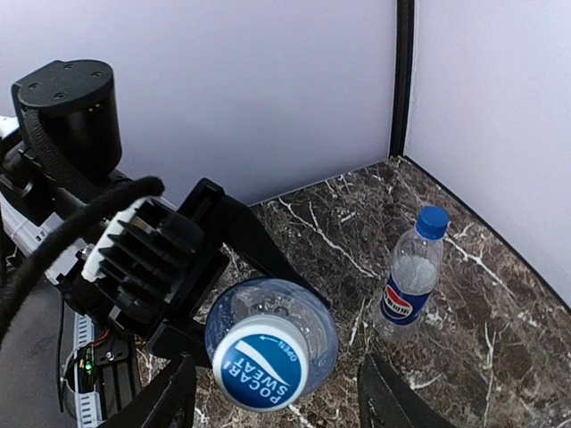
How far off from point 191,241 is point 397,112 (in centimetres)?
75.5

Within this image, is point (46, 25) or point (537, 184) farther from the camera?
point (537, 184)

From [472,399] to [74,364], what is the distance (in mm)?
634

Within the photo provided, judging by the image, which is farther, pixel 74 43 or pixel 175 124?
pixel 175 124

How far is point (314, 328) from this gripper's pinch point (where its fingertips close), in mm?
40

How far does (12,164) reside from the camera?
0.156 metres

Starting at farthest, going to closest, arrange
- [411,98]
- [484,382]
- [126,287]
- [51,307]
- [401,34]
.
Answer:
[411,98]
[401,34]
[51,307]
[484,382]
[126,287]

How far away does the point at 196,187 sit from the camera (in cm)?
16.8

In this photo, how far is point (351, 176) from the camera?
27.69 inches

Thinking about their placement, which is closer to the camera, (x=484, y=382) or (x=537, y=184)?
(x=484, y=382)

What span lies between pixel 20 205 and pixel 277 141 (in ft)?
1.761

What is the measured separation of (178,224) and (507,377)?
0.499 m

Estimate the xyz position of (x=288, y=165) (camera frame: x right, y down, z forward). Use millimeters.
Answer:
(27, -113, 695)

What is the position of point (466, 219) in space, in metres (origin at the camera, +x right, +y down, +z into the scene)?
(0.395, 0.010, 0.556)

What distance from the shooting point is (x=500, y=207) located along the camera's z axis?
1.691 ft

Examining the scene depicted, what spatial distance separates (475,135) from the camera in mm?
524

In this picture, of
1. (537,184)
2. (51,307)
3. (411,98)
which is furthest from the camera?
(411,98)

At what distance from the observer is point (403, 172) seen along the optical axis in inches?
27.28

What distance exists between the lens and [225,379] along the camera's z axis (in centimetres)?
8.3

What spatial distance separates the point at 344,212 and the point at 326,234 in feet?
0.239

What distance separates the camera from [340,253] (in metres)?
0.540

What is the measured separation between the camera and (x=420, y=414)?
0.056m

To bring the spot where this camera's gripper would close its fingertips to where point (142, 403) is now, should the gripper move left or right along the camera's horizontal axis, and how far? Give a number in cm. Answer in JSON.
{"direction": "left", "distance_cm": 3.4}

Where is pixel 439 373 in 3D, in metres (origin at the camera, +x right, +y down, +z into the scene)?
(0.232, 0.226, 0.354)

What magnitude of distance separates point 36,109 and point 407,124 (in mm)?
786

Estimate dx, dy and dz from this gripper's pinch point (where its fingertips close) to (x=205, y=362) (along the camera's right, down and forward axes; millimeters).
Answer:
(-39, 28, 56)

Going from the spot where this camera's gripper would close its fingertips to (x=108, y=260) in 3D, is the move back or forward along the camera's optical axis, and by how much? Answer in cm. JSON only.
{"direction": "back", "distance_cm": 1.7}
